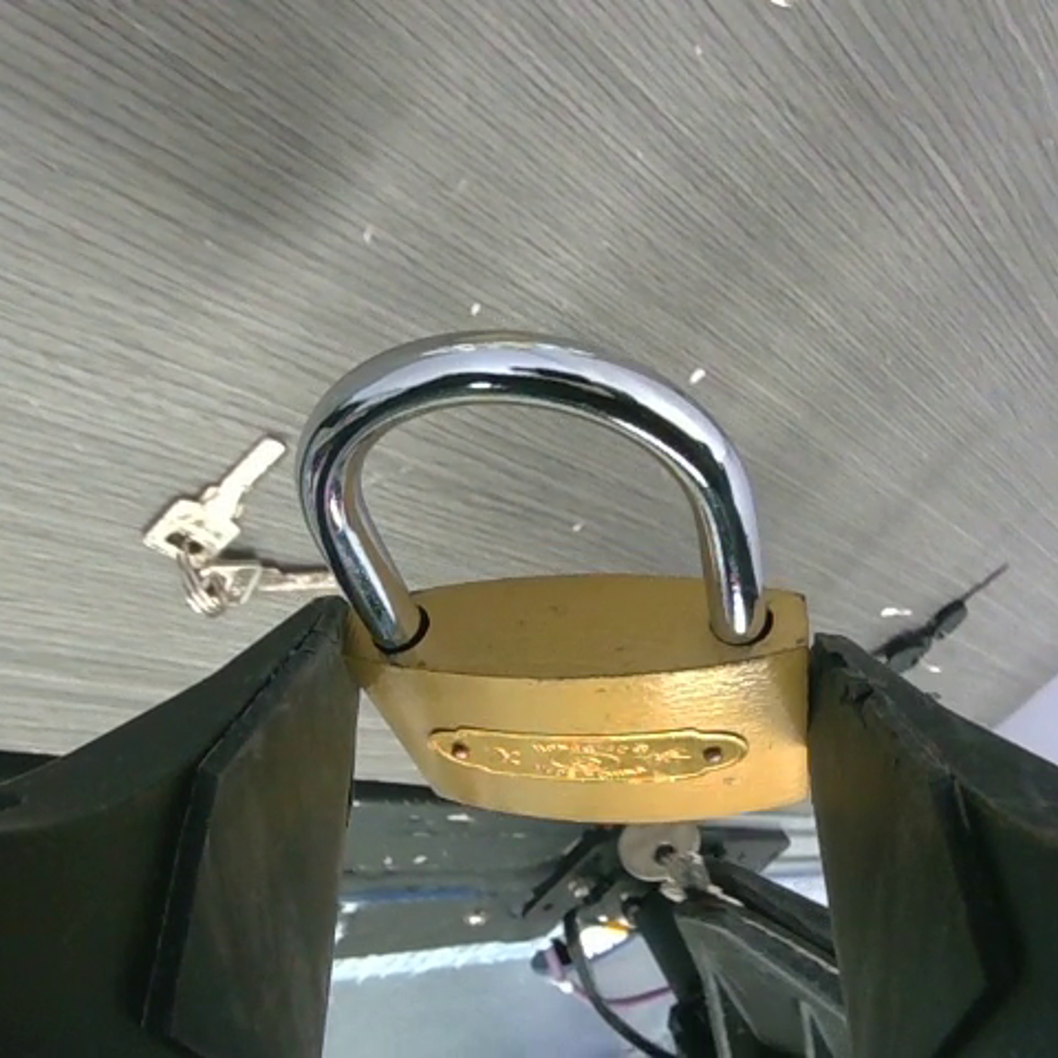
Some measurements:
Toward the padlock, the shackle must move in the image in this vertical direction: down.
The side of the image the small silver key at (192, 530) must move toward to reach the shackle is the right.
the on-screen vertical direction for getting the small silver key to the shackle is up
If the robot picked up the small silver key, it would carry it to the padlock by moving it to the right in the frame.
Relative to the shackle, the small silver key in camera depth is farther.
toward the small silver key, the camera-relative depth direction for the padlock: farther
